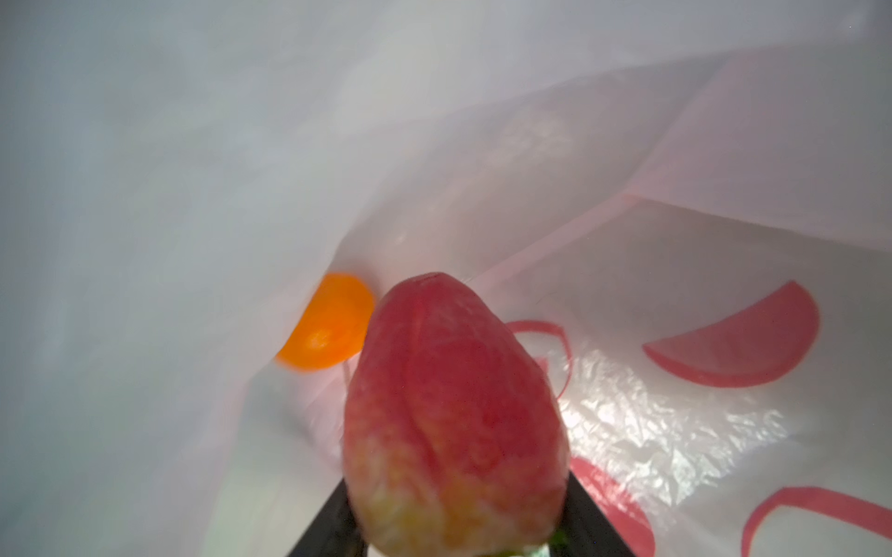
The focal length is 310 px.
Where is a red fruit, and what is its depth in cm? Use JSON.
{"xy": [456, 449], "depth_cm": 6.6}
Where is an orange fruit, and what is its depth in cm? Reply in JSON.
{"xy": [326, 339], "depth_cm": 19.0}
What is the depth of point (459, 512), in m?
0.06
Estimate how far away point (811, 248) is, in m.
0.14
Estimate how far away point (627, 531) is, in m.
0.15
